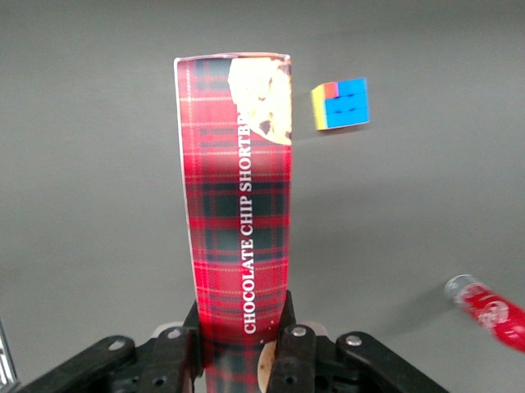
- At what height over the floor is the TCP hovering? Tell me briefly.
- The drop is 12.5 inches.
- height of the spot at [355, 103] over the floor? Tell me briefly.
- It's 1.6 inches up.
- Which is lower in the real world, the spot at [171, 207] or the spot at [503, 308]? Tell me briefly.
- The spot at [171, 207] is lower.
